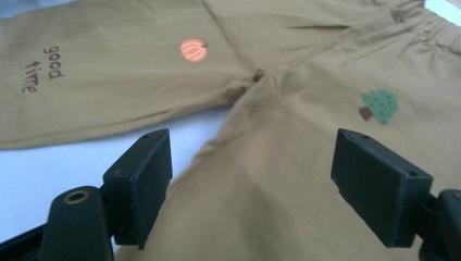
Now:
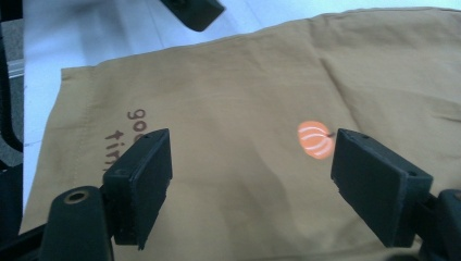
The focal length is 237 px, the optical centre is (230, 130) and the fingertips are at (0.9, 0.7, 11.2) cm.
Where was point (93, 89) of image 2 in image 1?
[9, 32]
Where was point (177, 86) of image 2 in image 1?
[84, 28]
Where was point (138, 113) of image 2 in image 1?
[53, 49]
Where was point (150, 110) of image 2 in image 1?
[63, 46]
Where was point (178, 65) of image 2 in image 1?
[84, 13]
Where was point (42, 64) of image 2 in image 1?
out of view
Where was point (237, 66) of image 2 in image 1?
[134, 11]
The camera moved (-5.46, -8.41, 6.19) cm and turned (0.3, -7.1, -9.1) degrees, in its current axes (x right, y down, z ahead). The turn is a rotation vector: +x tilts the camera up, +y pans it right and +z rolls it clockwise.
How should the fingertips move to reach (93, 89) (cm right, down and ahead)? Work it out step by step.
In image 1: (9, 32)
Lens distortion: small
With the camera's turn undone = (9, 32) rotated by (-0.3, 7.1, 9.1) degrees = (74, 14)
Disparity in y = 14 - 89 = -75 px
Pixels from centre = 14 - 130 = -116 px
Depth = (focal length · move down - pixels from centre · move ahead) / disparity = (237 · (-8.41) - (-116) · 6.19) / (-75) = (-1993.17 - (-718.04)) / (-75) = -1275.13 / (-75) = 17.0 cm
Right of the camera = (x - centre x) · depth / focal length = (93 - 230) · 17.0 / 237 = -9.8 cm
Down from the camera = (y - centre y) · depth / focal length = (89 - 130) · 17.0 / 237 = -2.9 cm
Offset = (right, down, depth) - fingertips = (-9.8, -2.9, 17.0) - (0.9, 0.7, 11.2) = (-10.7, -3.6, 5.8) cm
Between the fingers? no
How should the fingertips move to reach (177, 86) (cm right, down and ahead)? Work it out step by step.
In image 1: (84, 28)
Lens distortion: small
With the camera's turn undone = (84, 28) rotated by (-0.3, 7.1, 9.1) degrees = (138, 17)
Disparity in y = 17 - 86 = -69 px
Pixels from centre = 17 - 130 = -113 px
Depth = (focal length · move down - pixels from centre · move ahead) / disparity = (237 · (-8.41) - (-113) · 6.19) / (-69) = (-1993.17 - (-699.47)) / (-69) = -1293.7 / (-69) = 18.7 cm
Right of the camera = (x - centre x) · depth / focal length = (177 - 230) · 18.7 / 237 = -4.2 cm
Down from the camera = (y - centre y) · depth / focal length = (86 - 130) · 18.7 / 237 = -3.5 cm
Offset = (right, down, depth) - fingertips = (-4.2, -3.5, 18.7) - (0.9, 0.7, 11.2) = (-5.1, -4.2, 7.5) cm
Between the fingers? no
